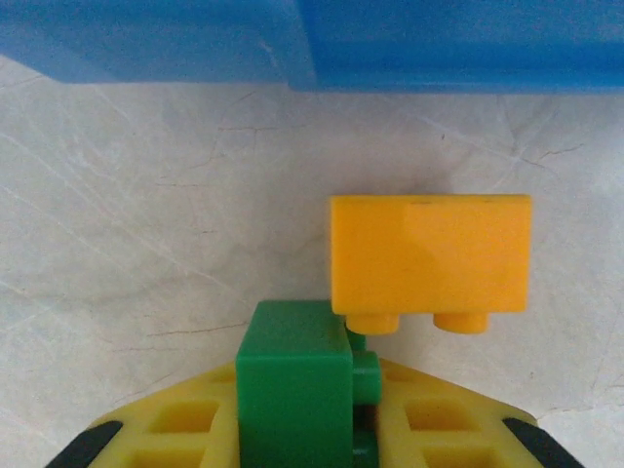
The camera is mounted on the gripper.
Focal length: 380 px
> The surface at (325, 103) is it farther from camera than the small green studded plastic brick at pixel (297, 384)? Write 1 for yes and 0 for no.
1
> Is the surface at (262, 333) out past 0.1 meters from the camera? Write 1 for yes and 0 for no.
0
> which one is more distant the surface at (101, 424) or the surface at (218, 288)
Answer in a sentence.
From the camera's viewpoint, the farther of the surface at (101, 424) and the surface at (218, 288) is the surface at (218, 288).
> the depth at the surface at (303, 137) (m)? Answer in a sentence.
The surface at (303, 137) sits 0.089 meters from the camera.
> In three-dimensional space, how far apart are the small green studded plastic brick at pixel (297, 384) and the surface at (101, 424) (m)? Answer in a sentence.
The distance of the small green studded plastic brick at pixel (297, 384) from the surface at (101, 424) is about 0.032 meters.
